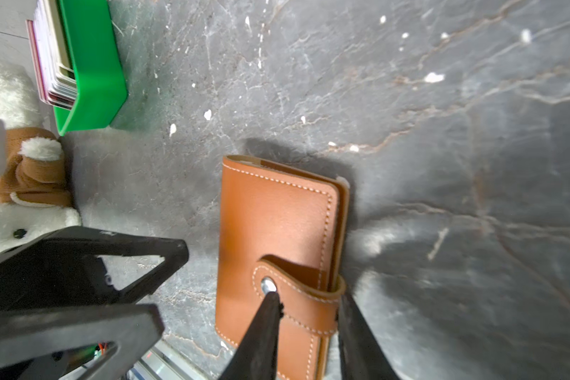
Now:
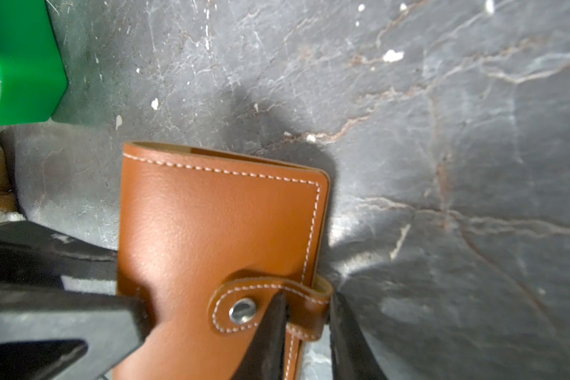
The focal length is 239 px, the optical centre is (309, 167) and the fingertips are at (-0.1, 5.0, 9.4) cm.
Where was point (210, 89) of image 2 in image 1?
[260, 102]
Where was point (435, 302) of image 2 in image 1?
[471, 301]
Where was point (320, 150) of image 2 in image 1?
[362, 159]
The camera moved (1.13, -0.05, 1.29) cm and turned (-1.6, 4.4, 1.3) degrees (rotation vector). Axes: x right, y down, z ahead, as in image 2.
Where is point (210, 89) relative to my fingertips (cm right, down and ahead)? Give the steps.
Same point in image 1: (260, 102)
Lens distortion: small
With the camera's turn undone = (260, 102) rotated by (1.6, -4.4, -1.3) degrees = (238, 95)
Shift in x = 238 - 210 = 28 px
Pixels from centre = 238 - 309 = -71 px
Depth = (focal length * move right - pixels from centre * move ahead) / shift = (239 * 1.13 - (-71) * 1.29) / 28 = (270.07 - (-91.59)) / 28 = 361.66 / 28 = 12.9 cm
Right of the camera ~ -5.3 cm
Down from the camera ~ -4.0 cm
From the fingertips = (right, down, depth) - fingertips = (-5.3, -4.0, 12.9) - (-0.1, 5.0, 9.4) = (-5.2, -9.0, 3.5) cm
Would the fingertips close on that exact spot? no
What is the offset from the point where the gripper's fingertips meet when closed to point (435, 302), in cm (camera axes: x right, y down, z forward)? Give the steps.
Same point in image 1: (471, 301)
Lens distortion: small
With the camera's turn undone = (471, 301) rotated by (1.6, -4.4, -1.3) degrees = (446, 283)
Shift in y = 283 - 302 = -19 px
Pixels from centre = 283 - 167 = 116 px
Depth = (focal length * move down - pixels from centre * move ahead) / shift = (239 * (-0.05) - 116 * 1.29) / (-19) = (-11.95 - 149.64) / (-19) = -161.59 / (-19) = 8.5 cm
Right of the camera ~ 4.5 cm
Down from the camera ~ 4.5 cm
From the fingertips = (right, down, depth) - fingertips = (4.5, 4.5, 8.5) - (-0.1, 5.0, 9.4) = (4.6, -0.5, -0.9) cm
Would the fingertips close on that exact spot? maybe
